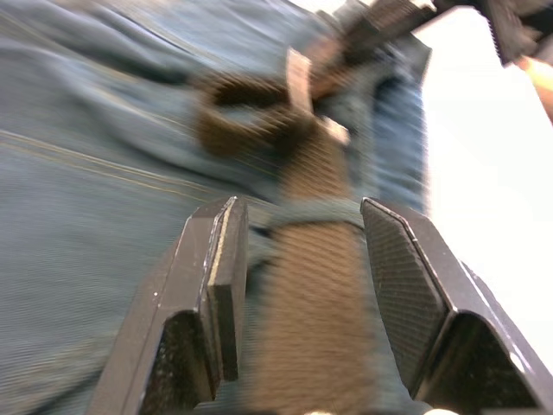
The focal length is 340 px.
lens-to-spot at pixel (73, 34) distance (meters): 0.222
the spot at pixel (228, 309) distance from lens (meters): 0.061
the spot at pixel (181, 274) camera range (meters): 0.061
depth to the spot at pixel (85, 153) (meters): 0.165
